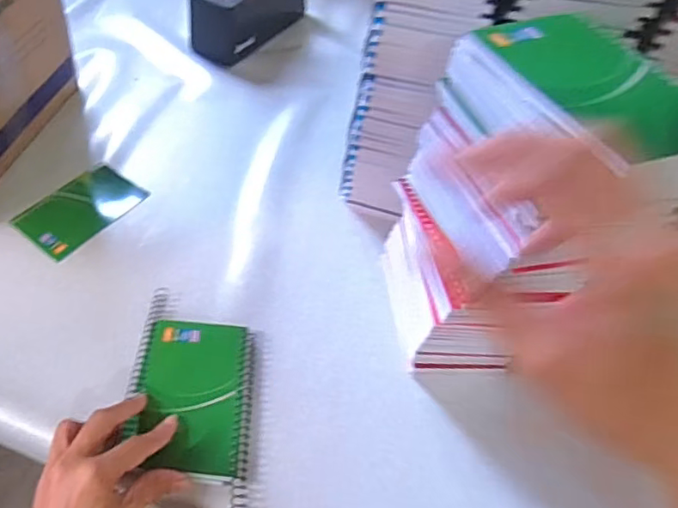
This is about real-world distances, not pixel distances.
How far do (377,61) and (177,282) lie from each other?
10.59 inches

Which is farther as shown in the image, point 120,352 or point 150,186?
point 150,186

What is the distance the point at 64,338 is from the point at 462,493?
343 mm

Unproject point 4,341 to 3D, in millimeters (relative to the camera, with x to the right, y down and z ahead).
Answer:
(-295, 78, 454)

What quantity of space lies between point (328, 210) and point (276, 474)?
28.2cm

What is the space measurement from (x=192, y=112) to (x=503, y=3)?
0.388 m

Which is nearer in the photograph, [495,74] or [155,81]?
[495,74]

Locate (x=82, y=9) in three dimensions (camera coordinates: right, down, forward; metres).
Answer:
(-0.385, -0.369, 0.773)

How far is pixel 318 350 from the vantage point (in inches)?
19.91

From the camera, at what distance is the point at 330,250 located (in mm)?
577

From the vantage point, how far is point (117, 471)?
36.3cm

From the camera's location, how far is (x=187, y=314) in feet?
1.637

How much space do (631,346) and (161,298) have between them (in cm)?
39.1

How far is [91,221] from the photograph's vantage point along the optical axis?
1.797 feet

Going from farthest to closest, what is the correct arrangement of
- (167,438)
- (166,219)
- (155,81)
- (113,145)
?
(155,81)
(113,145)
(166,219)
(167,438)

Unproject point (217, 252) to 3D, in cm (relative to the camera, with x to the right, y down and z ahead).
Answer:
(-12.3, -0.1, 54.5)

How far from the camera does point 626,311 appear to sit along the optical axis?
207 millimetres

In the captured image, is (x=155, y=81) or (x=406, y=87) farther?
(x=155, y=81)

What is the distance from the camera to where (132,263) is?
1.707 feet

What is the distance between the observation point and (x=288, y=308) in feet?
1.729

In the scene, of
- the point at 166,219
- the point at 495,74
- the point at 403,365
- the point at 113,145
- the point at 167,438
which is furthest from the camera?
the point at 113,145

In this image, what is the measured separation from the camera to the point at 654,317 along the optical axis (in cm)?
20.6

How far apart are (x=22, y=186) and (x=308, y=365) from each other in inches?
14.22
